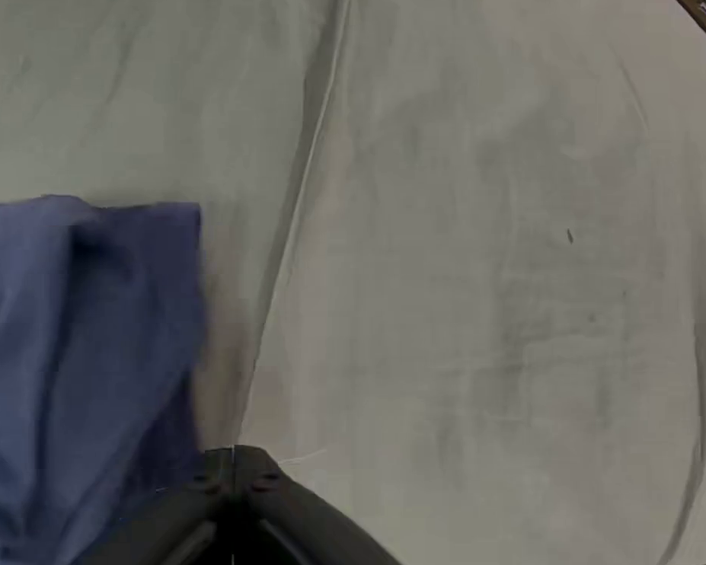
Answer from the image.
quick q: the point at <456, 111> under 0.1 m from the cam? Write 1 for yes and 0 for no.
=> 0
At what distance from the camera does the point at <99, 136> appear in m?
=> That's 0.180 m.
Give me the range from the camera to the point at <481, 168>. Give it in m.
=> Around 0.205 m.
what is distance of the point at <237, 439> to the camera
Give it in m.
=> Roughly 0.144 m.
